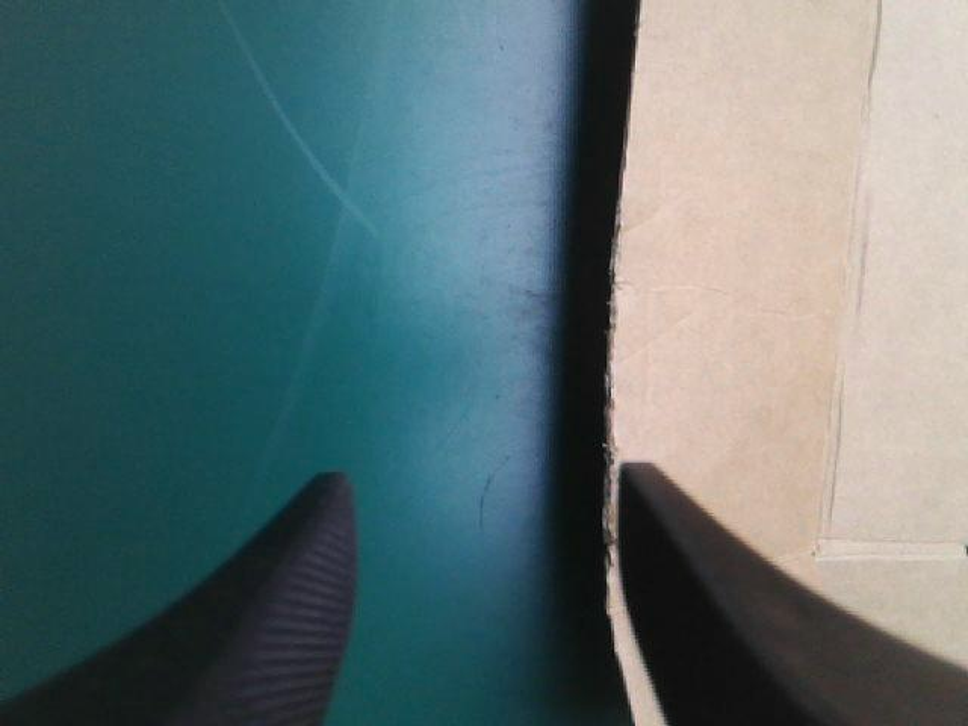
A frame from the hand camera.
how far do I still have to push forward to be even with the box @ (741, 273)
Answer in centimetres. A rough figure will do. Estimated 14 cm.
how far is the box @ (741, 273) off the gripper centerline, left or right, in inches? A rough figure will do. Just about 4 in to the right.
